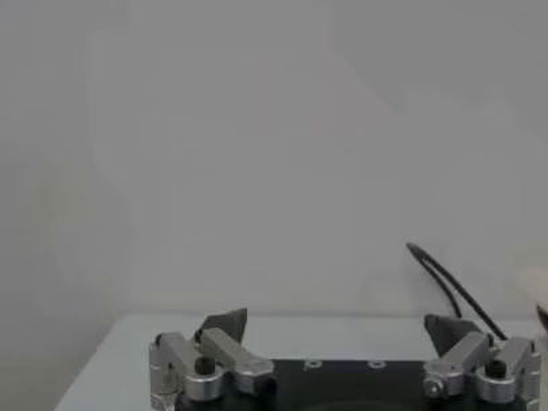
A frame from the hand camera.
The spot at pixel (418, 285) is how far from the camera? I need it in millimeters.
Around 560 millimeters.
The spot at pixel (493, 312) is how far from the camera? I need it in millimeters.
Around 585 millimeters.
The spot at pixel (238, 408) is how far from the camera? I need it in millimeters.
Around 141 millimeters.
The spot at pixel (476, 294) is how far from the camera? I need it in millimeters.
Around 573 millimeters.
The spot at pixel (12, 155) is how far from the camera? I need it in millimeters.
Around 531 millimeters.
